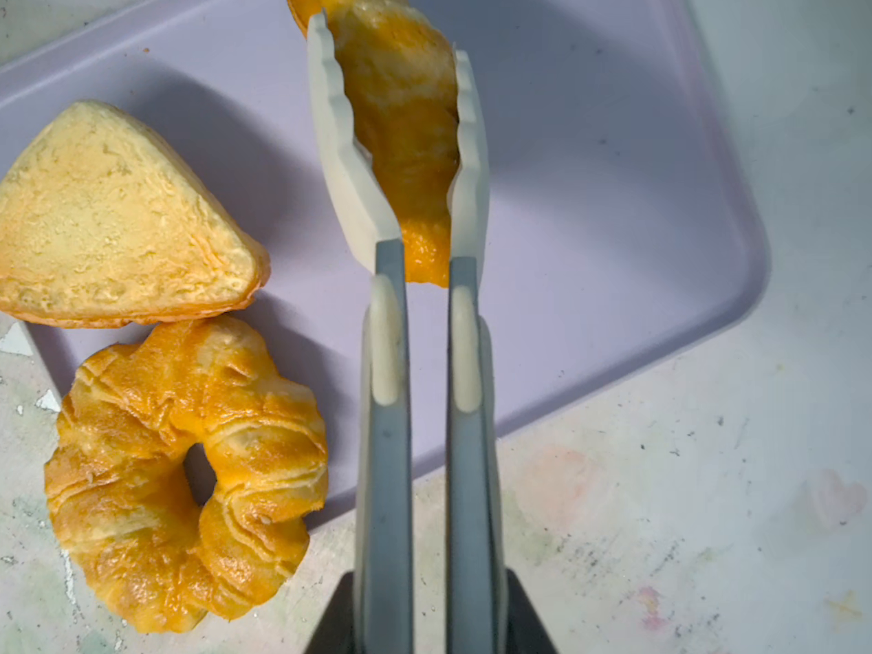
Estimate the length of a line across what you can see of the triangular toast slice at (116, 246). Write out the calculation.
Physical size ≈ 9.8 cm
Edges: (40, 323), (192, 171)
Size in the image = √((192 − 40)² + (323 − 171)²) = 215 px
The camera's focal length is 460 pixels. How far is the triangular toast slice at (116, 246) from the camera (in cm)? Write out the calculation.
Depth = focal length × physical size ÷ size in the image = 460 × 9.8 ÷ 215 = 21.0 cm
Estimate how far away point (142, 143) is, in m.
0.198
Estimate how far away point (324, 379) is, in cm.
25.9
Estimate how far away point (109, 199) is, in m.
0.202
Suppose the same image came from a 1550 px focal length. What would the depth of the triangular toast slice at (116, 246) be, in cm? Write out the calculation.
Depth = focal length × physical size ÷ size in the image = 1550 × 9.8 ÷ 215 = 70.7 cm
